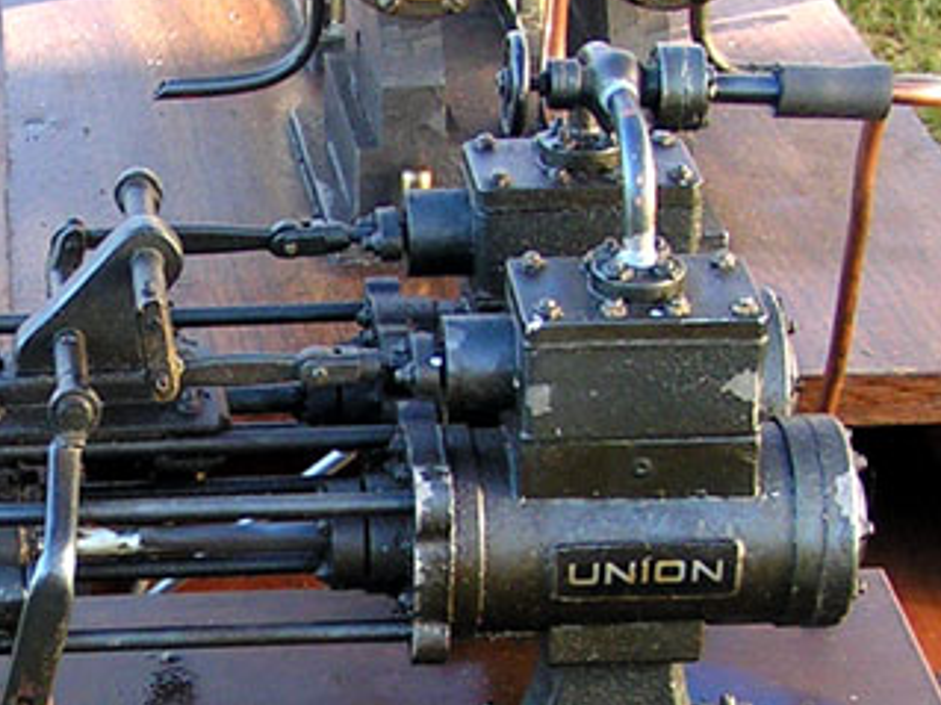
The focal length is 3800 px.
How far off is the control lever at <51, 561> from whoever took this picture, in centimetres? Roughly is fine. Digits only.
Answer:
91
